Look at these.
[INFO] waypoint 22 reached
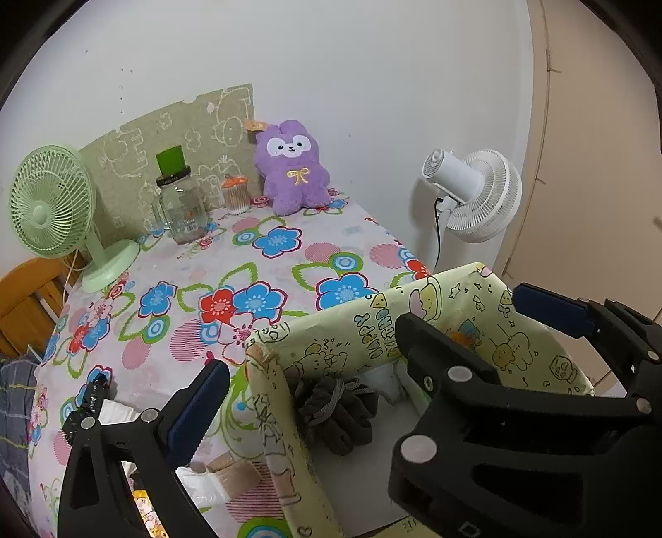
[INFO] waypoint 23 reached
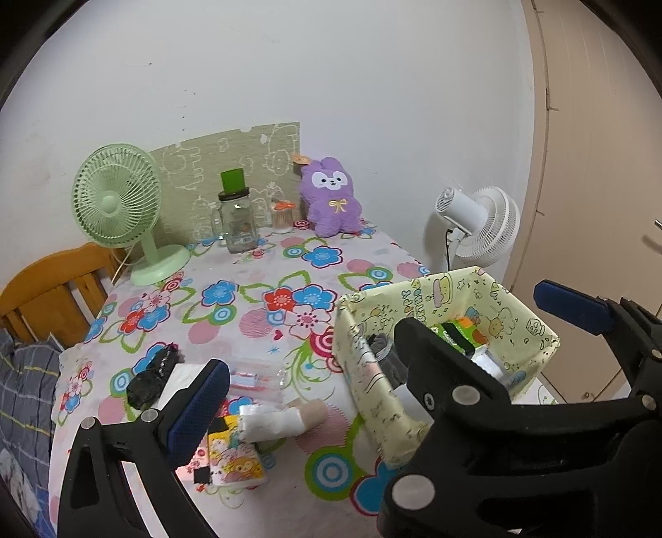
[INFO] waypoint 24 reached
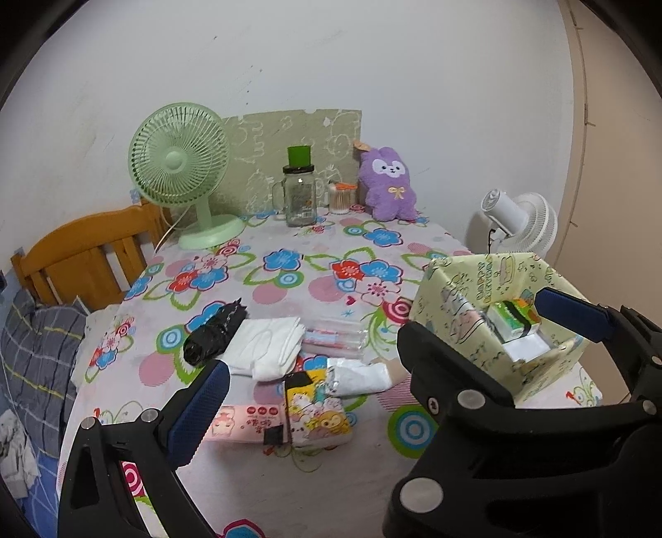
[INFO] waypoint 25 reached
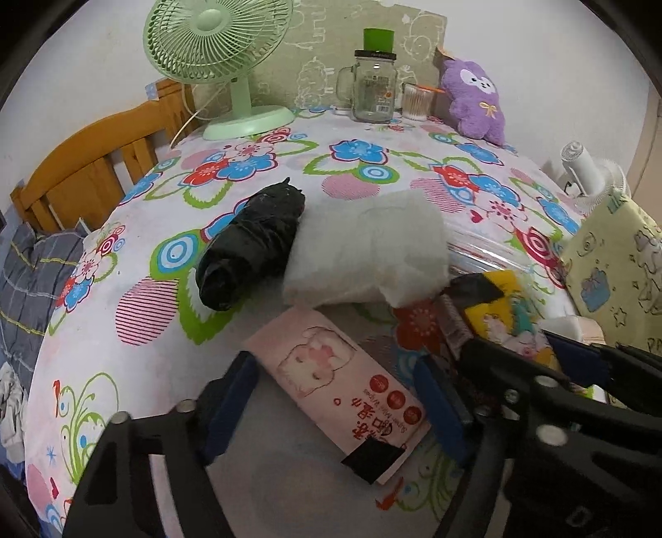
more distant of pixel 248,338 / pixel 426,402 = pixel 248,338
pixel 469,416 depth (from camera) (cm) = 6.4
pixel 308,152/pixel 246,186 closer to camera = pixel 246,186
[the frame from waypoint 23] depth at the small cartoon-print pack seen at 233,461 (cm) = 17.7
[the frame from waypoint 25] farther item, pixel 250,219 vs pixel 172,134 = pixel 172,134
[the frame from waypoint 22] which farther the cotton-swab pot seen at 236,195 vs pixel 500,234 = pixel 500,234
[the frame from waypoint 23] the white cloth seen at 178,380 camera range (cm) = 23.8
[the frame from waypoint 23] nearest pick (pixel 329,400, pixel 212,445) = pixel 212,445
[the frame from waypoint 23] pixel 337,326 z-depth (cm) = 25.2
